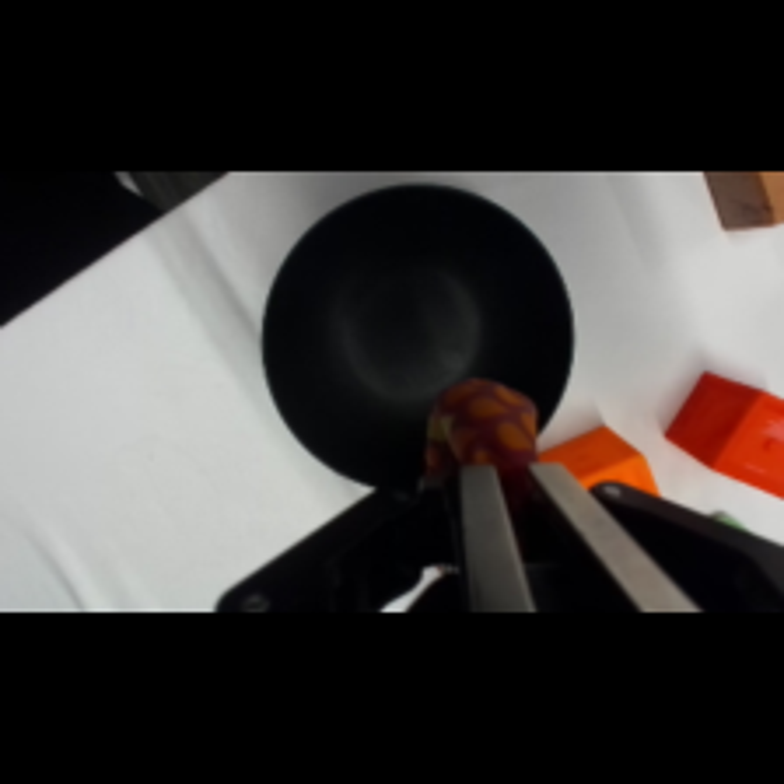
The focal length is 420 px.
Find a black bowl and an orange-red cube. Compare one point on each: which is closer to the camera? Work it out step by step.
Black bowl: pixel (397, 299), depth ≈ 28.9 cm
Orange-red cube: pixel (733, 428), depth ≈ 25.9 cm
Comparison: 25.9 < 28.9
Closer to the camera: orange-red cube
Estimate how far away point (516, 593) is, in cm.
7.0
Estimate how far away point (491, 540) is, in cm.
8.3
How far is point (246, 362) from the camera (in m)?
0.305
